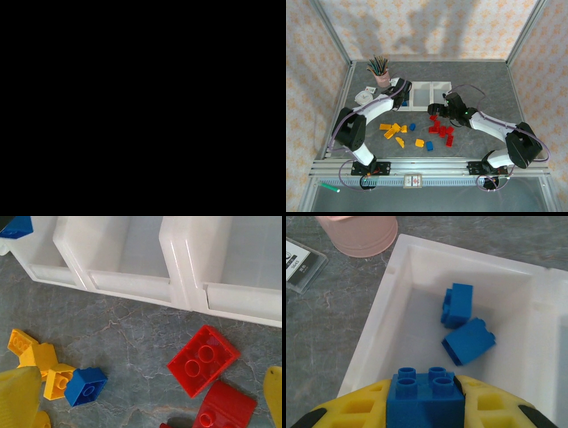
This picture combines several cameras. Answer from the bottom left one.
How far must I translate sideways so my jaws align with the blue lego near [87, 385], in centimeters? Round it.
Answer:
Left 7cm
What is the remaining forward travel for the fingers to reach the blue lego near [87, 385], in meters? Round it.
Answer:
0.10m
